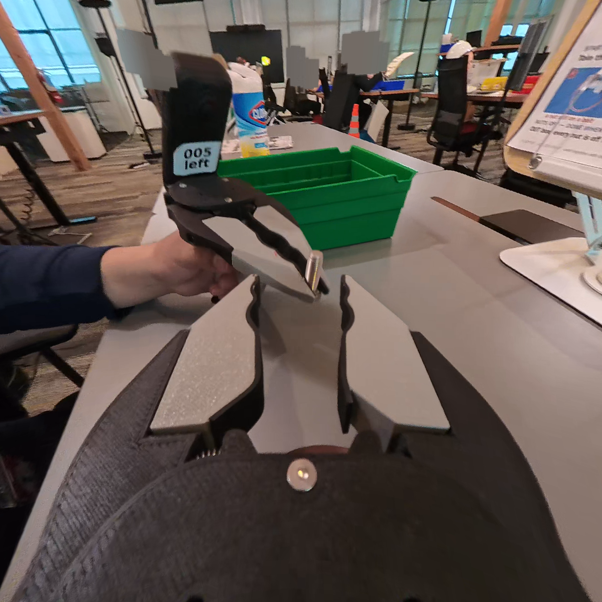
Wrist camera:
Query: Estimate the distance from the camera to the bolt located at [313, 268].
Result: ~0.163 m
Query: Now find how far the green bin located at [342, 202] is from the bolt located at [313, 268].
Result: ~0.221 m
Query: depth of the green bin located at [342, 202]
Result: ~0.345 m
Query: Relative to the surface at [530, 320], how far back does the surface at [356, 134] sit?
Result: ~2.827 m
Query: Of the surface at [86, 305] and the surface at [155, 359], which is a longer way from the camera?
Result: the surface at [86, 305]
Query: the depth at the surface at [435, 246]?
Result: ~0.392 m
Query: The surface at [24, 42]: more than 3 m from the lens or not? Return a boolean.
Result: true
